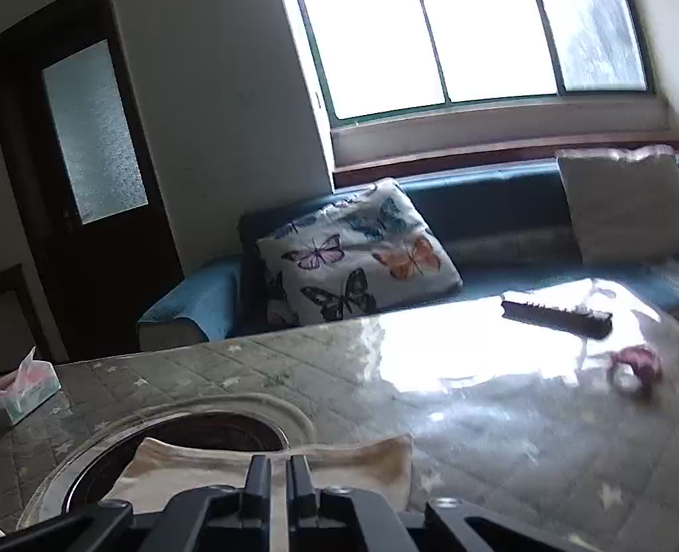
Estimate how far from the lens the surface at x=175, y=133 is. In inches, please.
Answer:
83.1
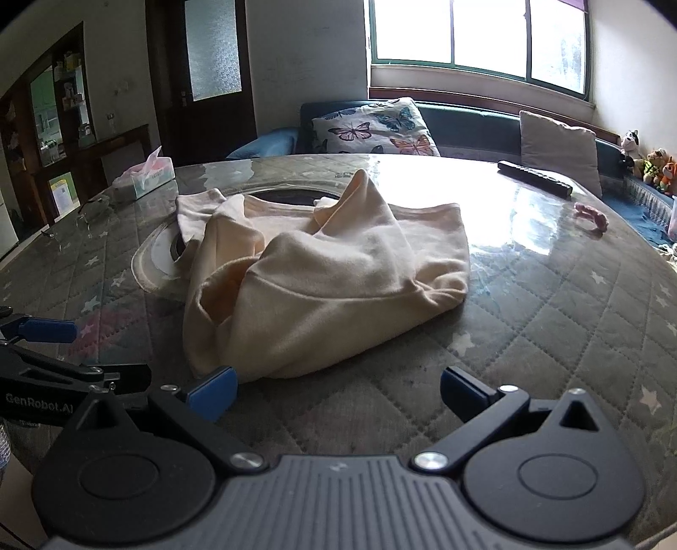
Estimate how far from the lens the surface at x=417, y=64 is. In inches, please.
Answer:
80.5
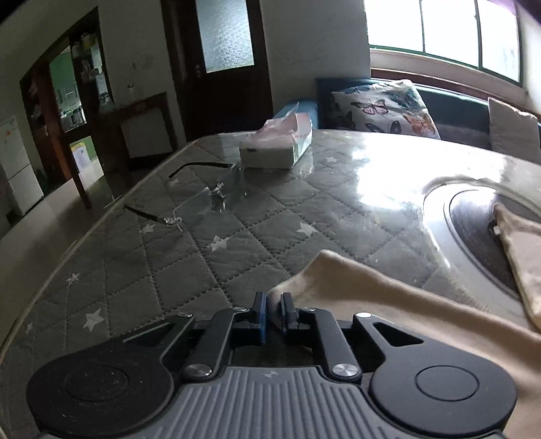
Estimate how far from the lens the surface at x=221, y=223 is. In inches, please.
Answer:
10.5
